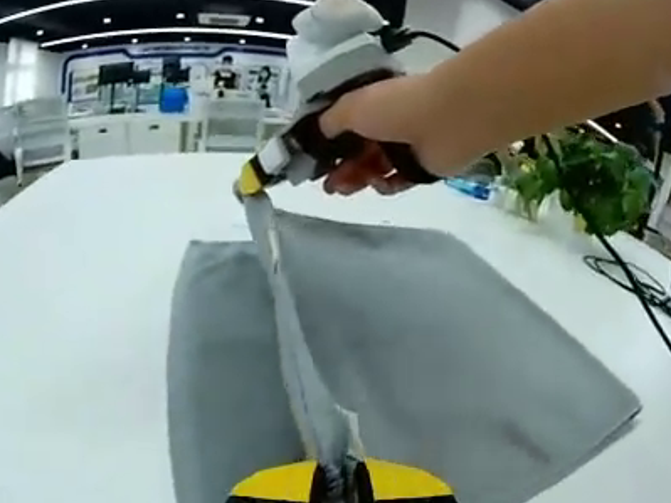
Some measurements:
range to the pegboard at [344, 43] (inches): No pegboard in view
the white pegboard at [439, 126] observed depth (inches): Not in view
can see the grey rectangular cloth towel: Yes
